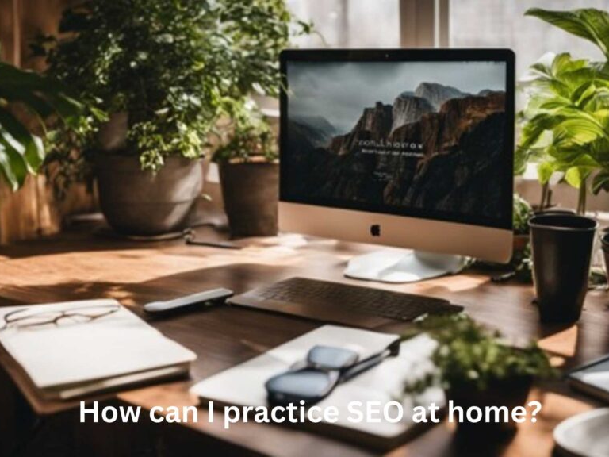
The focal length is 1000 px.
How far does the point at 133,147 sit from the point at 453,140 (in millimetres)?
902

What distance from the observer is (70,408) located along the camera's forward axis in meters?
1.33

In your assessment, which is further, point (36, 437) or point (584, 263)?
point (36, 437)

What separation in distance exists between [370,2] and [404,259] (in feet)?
2.56

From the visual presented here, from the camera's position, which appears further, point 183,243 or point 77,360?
point 183,243

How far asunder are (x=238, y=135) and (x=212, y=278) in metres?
0.56

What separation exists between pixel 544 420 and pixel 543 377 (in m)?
0.08

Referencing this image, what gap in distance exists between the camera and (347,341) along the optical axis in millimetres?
1548

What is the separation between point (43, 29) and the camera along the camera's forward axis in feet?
8.48

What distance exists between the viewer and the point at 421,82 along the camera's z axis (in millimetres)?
1942

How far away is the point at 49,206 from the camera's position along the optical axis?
266cm

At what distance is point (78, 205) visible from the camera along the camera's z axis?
2.78 m

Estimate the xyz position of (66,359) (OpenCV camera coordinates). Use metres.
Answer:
(-0.34, 0.19, 1.44)

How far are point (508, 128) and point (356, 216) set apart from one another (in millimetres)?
399

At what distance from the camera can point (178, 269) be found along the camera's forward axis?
2.16 m

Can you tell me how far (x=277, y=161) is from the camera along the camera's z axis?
2480 mm

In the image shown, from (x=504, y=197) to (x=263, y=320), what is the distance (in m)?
0.49

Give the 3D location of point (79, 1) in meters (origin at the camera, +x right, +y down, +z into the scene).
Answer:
(-0.60, -0.61, 2.68)

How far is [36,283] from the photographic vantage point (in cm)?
206

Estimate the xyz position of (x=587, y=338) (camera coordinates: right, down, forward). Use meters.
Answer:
(0.46, 0.18, 1.63)

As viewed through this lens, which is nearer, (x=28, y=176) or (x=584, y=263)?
(x=584, y=263)

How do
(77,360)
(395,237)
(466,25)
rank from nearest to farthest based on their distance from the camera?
(77,360) < (395,237) < (466,25)

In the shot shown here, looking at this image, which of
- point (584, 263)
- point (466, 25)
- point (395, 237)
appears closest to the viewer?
point (584, 263)
